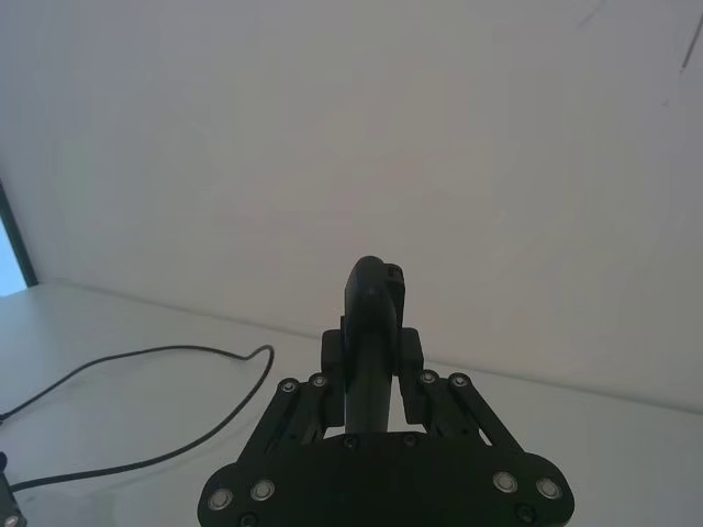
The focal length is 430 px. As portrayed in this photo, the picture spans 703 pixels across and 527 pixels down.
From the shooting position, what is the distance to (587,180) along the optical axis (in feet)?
1.310

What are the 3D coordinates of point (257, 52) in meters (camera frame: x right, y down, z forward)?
(-0.109, -0.241, 0.489)

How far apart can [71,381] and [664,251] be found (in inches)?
26.56

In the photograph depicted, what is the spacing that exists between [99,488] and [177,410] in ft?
0.341

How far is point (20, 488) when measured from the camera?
39.3 cm

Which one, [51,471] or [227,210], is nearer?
[51,471]

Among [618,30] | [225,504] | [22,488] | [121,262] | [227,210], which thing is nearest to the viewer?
[225,504]

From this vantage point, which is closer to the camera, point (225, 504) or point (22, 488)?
point (225, 504)

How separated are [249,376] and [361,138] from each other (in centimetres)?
31.0

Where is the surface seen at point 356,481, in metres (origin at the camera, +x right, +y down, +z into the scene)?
(0.001, 0.052, 0.103)

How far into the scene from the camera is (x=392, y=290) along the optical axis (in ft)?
0.515

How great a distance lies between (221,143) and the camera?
55.7cm

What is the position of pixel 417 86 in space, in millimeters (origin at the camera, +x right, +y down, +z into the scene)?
(64, -176, 427)

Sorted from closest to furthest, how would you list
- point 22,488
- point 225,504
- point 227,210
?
point 225,504
point 22,488
point 227,210

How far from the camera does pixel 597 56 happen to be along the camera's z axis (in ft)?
1.175

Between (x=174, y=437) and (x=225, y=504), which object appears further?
(x=174, y=437)

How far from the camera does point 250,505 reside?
0.097 meters

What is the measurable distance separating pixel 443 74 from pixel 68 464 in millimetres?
525

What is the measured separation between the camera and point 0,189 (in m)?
0.840

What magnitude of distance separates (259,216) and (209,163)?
0.327ft

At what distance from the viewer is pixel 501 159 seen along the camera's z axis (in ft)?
1.385

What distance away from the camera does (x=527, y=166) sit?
0.415 m

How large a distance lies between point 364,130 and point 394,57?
3.09 inches
